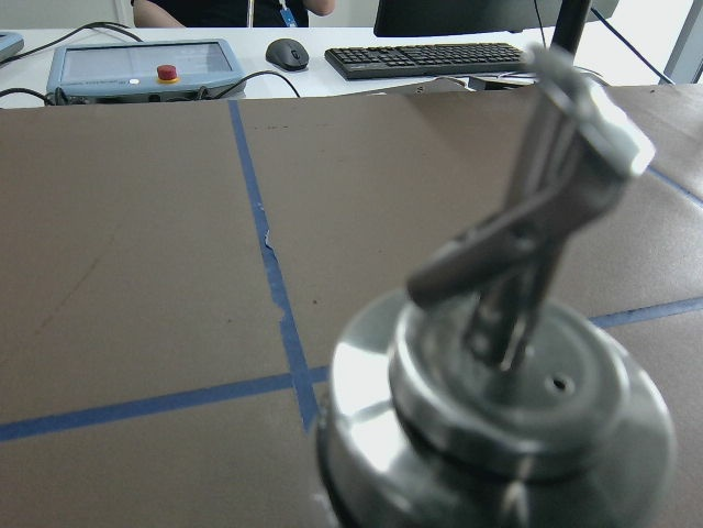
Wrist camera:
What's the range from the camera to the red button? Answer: 784 mm.
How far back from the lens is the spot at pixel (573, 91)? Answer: 134 mm.
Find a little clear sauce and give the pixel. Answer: I can't tell, because I don't see any little clear sauce.
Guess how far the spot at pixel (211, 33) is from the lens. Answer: 1115 mm.
